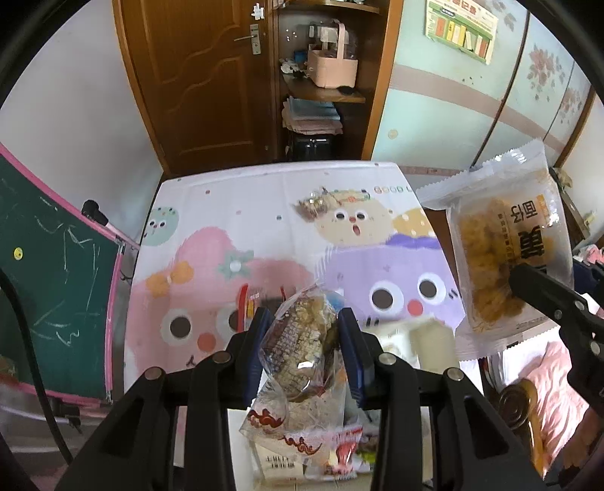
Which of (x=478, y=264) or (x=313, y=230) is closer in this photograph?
(x=478, y=264)

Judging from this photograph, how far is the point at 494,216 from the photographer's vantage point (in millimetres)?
91

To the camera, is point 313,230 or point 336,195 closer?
point 313,230

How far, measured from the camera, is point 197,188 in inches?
20.58

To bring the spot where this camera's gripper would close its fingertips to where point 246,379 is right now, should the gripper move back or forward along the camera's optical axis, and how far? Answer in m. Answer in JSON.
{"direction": "back", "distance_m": 0.061}

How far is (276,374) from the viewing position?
90mm

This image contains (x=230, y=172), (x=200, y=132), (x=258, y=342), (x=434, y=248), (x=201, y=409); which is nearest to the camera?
(x=201, y=409)

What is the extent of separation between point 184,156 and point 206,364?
5.684 ft

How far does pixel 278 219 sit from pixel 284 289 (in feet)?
0.501

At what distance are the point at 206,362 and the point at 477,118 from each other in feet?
4.522

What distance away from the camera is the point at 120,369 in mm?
735

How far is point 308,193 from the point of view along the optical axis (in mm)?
510

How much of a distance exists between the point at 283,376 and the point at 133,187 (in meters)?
1.460

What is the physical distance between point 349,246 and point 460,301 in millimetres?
257

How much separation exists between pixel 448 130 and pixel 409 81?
0.378 m

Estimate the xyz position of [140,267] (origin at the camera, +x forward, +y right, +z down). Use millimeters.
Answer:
(408, -339, 23)

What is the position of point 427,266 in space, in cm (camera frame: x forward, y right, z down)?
(41.9, 25.4, 2.1)

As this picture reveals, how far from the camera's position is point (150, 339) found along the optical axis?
336 millimetres

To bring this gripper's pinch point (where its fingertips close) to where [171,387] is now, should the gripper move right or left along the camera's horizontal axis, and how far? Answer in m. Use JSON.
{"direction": "left", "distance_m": 0.045}

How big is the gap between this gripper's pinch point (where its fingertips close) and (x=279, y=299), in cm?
23.8

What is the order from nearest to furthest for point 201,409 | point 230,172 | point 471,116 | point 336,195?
1. point 201,409
2. point 336,195
3. point 230,172
4. point 471,116

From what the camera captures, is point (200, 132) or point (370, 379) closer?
point (370, 379)

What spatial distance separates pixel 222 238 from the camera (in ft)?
1.465

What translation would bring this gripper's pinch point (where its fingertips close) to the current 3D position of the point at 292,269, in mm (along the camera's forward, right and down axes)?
(283, -14, -12)

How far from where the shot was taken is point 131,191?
1054 millimetres

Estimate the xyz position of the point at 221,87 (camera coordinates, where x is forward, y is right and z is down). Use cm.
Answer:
(103.6, -46.4, -98.2)

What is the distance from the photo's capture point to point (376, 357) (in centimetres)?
7.8
